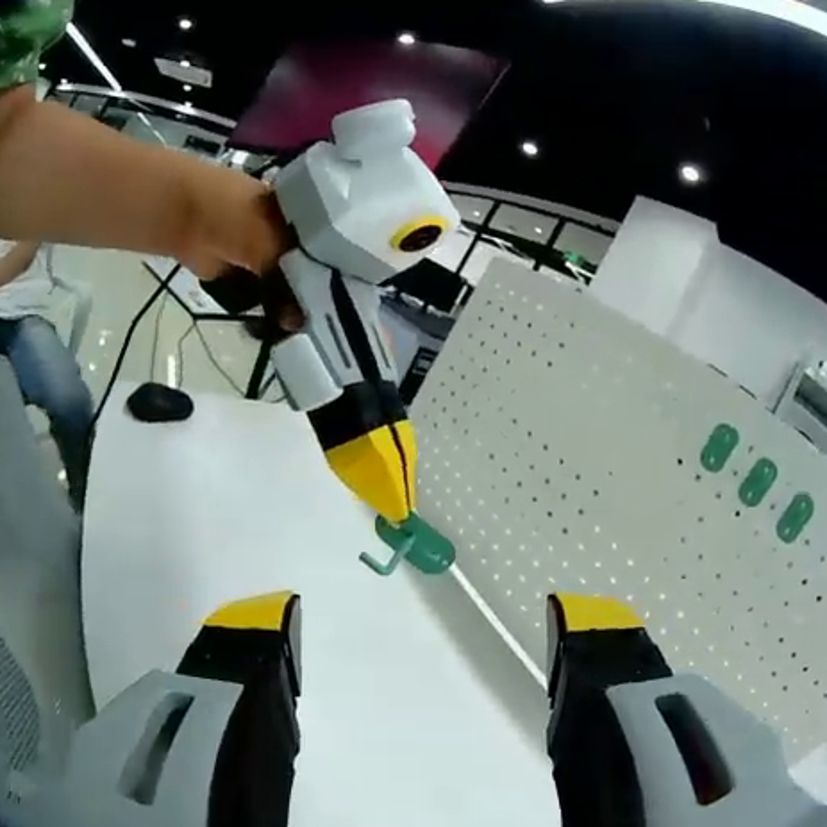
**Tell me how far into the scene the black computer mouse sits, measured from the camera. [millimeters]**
401 mm

